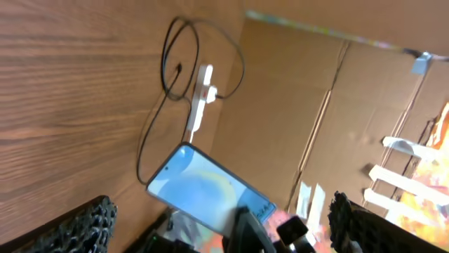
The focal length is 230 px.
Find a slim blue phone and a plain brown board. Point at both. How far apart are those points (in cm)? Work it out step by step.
Slim blue phone: at (192, 183), depth ≈ 27.0 cm
Plain brown board: at (270, 111), depth ≈ 106.2 cm
Offset in the image plane ≈ 28.4 cm
Depth offset = 106.2 - 27.0 = 79.2 cm
Straight-line distance = sqrt(offset in the image plane^2 + depth offset^2) = sqrt(28.4^2 + 79.2^2) = 84.1 cm
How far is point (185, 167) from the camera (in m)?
0.262
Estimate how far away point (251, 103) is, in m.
1.075
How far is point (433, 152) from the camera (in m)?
0.936
